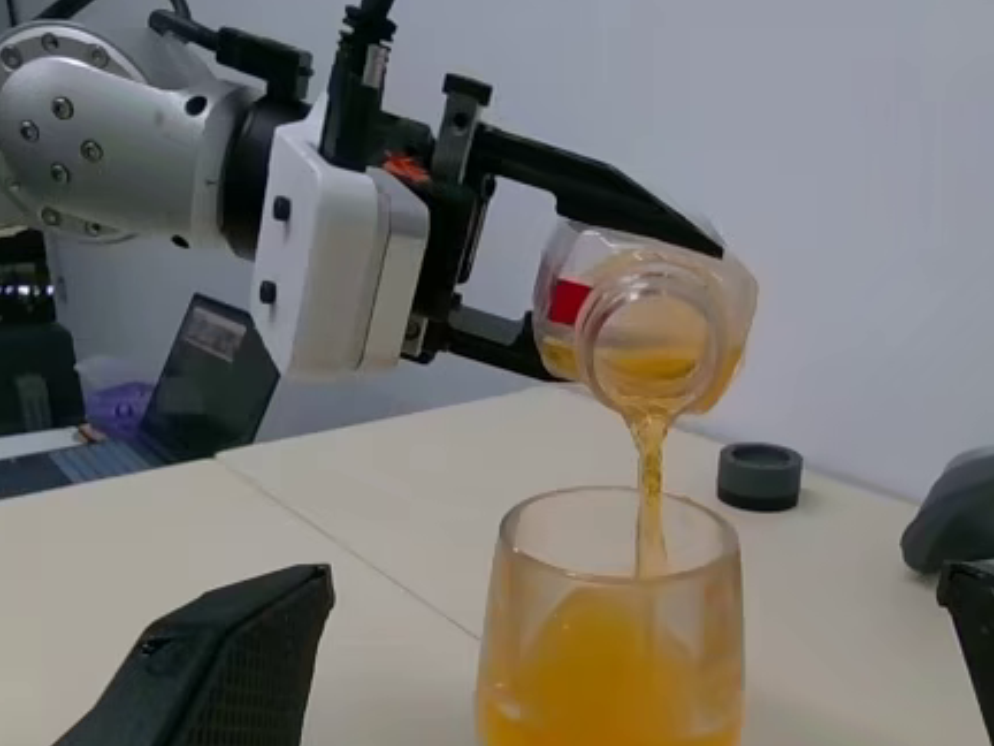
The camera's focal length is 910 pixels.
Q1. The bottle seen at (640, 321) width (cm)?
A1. approximately 5.7 centimetres

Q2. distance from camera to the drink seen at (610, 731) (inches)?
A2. approximately 8.7 inches

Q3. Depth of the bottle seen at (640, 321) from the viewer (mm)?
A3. approximately 234 millimetres

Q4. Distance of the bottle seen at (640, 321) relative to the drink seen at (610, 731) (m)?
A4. approximately 0.104 metres

